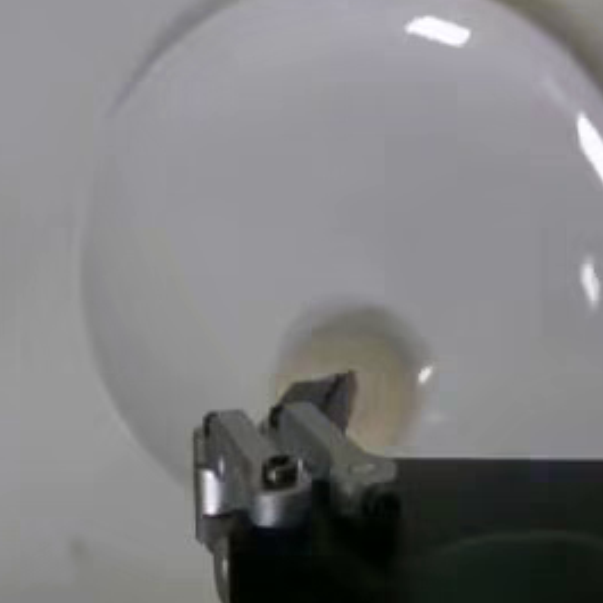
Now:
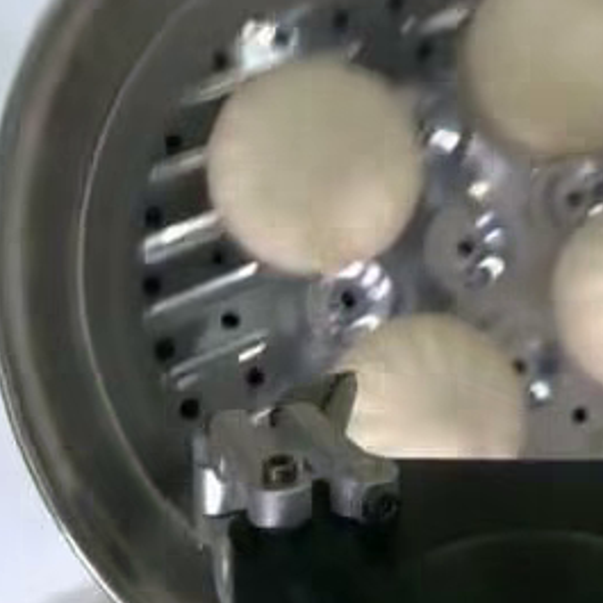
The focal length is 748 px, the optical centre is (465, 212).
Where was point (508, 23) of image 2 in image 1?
out of view
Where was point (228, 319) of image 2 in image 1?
out of view
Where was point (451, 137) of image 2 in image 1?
out of view
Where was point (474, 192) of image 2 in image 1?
out of view
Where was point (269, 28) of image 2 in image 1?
out of view
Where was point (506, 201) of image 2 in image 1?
out of view
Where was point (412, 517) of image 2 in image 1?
on the gripper
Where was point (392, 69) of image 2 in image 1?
out of view
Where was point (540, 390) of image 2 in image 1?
out of view
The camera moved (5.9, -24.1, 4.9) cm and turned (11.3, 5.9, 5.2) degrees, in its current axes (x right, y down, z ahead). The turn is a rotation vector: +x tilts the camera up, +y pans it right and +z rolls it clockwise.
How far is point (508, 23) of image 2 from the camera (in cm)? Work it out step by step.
Same point in image 1: out of view, so can't triangulate
Depth by eye ≈ 28.4 cm
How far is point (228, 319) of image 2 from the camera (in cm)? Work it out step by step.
Same point in image 1: out of view, so can't triangulate
Depth by eye ≈ 27.5 cm
